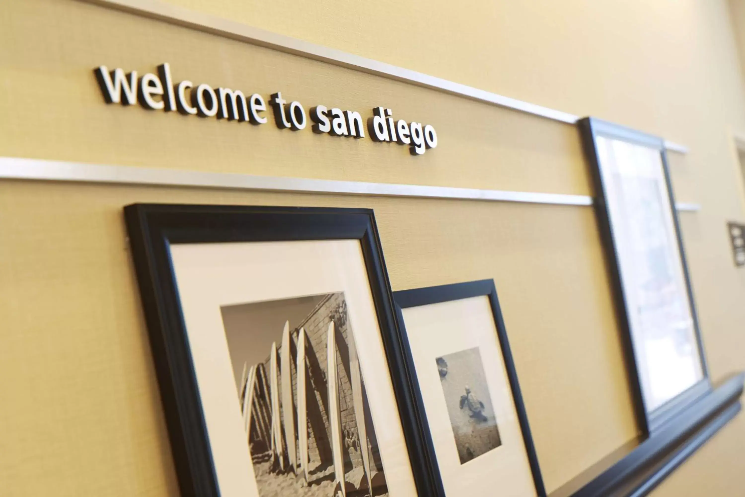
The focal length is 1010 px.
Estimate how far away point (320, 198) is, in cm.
170.5
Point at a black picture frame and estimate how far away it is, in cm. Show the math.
Location: (615, 271)
Opposite edges: (606, 121), (669, 419)
Size in the image = sqrt((669 - 606)^2 + (419 - 121)^2) = 305 px
Actual size ≈ 73.0 cm
Distance from the camera = focal length * actual size / size in the image = 1010 * 73.0 / 305 = 241.7 cm
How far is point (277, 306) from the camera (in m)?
1.590
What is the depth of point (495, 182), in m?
2.088
